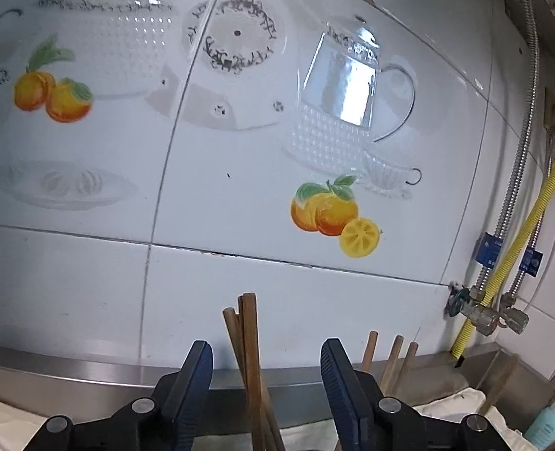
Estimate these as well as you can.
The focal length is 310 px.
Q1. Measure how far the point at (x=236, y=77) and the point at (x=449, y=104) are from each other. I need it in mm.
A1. 231 mm

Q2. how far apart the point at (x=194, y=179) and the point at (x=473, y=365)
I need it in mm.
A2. 543 mm

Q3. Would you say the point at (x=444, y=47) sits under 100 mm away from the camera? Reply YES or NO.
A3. NO

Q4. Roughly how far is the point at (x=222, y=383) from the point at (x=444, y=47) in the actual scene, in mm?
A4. 407 mm

